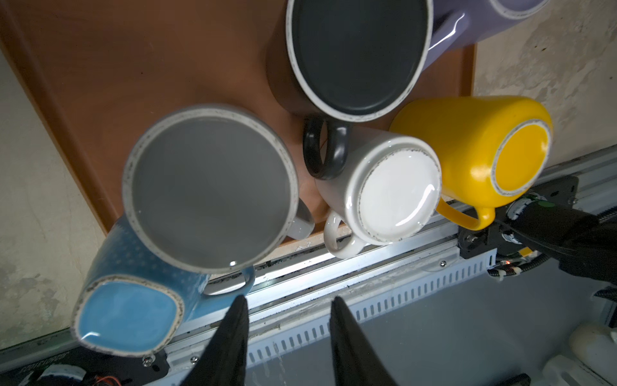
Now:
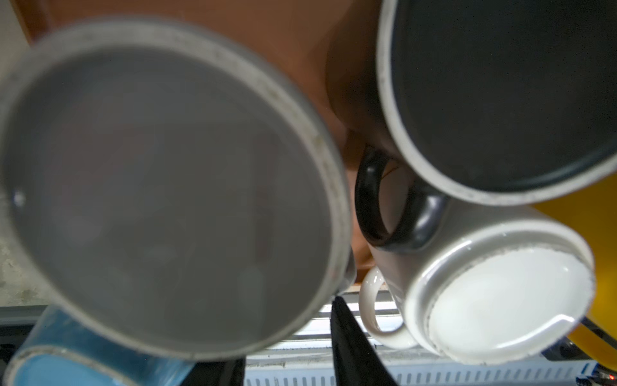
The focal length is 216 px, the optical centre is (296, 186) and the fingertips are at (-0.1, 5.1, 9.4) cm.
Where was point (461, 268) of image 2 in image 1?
[368, 174]
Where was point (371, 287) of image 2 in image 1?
[330, 226]
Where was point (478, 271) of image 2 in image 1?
[377, 172]
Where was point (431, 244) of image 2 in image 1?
[348, 165]
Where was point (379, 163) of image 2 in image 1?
[317, 128]
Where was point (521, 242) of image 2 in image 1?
[393, 150]
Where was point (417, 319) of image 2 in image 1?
[354, 217]
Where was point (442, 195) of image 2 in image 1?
[344, 124]
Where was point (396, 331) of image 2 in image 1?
[348, 241]
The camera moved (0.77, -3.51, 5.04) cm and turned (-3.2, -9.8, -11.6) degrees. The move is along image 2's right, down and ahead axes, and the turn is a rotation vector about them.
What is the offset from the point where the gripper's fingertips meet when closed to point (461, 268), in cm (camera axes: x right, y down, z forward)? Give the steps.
Match in image 1: (368, 174)
Lens distortion: small
Without the rotation = (368, 174) rotated by (3.2, 9.8, 11.6) degrees = (414, 180)
Disparity in y = 180 - 268 = -88 px
Pixels from centre = 180 - 186 = -6 px
Depth = (focal length * move down - pixels from centre * move ahead) / disparity = (216 * (-3.51) - (-6) * 5.04) / (-88) = (-758.16 - (-30.24)) / (-88) = -727.92 / (-88) = 8.3 cm
Right of the camera = (x - centre x) * depth / focal length = (461 - 296) * 8.3 / 216 = 6.3 cm
Down from the camera = (y - centre y) * depth / focal length = (268 - 186) * 8.3 / 216 = 3.2 cm
From the fingertips = (right, down, depth) - fingertips = (6.3, 3.2, 8.3) - (-0.1, 5.1, 9.4) = (6.4, -1.9, -1.1) cm
Between the fingers? no
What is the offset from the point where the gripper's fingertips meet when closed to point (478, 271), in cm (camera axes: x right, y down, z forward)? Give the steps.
Match in image 1: (377, 172)
Lens distortion: small
Without the rotation = (377, 172) rotated by (3.2, 9.8, 11.6) degrees = (425, 180)
Disparity in y = 180 - 271 = -91 px
Pixels from centre = 180 - 186 = -6 px
Depth = (focal length * move down - pixels from centre * move ahead) / disparity = (216 * (-3.51) - (-6) * 5.04) / (-91) = (-758.16 - (-30.24)) / (-91) = -727.92 / (-91) = 8.0 cm
Right of the camera: about 6.8 cm
Down from the camera: about 2.9 cm
From the fingertips = (right, down, depth) - fingertips = (6.8, 2.9, 8.0) - (-0.1, 5.1, 9.4) = (6.9, -2.2, -1.4) cm
Between the fingers? no
